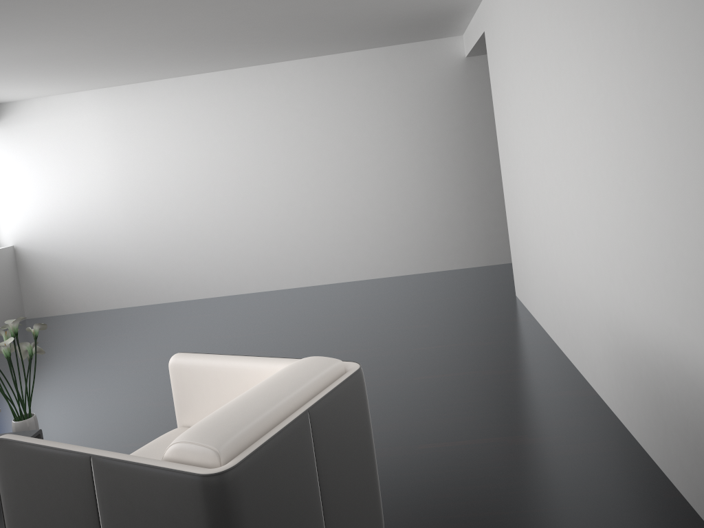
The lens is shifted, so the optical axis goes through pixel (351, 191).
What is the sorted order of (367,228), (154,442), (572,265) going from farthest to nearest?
(367,228), (572,265), (154,442)

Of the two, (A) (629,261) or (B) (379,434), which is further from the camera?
(B) (379,434)

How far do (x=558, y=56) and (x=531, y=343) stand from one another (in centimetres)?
192

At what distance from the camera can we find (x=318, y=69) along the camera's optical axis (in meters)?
6.60

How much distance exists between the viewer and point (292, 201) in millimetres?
6717

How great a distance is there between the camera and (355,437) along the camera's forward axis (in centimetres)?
191

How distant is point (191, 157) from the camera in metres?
6.77

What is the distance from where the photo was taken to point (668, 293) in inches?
81.1

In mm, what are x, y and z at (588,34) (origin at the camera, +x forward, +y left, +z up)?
(2533, -988, 658)

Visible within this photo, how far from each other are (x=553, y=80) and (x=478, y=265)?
3.74 meters

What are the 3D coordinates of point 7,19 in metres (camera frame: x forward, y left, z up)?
(3.82, 2.17, 1.08)

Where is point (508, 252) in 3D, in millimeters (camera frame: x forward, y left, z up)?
(6575, -1699, -666)

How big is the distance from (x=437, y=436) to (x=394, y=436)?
0.20 m

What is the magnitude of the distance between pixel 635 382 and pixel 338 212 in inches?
174

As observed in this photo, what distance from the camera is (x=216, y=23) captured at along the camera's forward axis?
4.59 meters

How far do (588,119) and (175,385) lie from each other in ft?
6.82

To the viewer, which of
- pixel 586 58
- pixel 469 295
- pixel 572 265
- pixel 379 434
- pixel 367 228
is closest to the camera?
pixel 586 58

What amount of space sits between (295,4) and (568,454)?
10.9 ft

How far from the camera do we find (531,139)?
385 centimetres

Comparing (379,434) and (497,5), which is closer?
(379,434)

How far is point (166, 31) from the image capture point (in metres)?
4.63

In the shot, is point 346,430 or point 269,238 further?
point 269,238

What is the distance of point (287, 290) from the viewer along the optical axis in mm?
6698
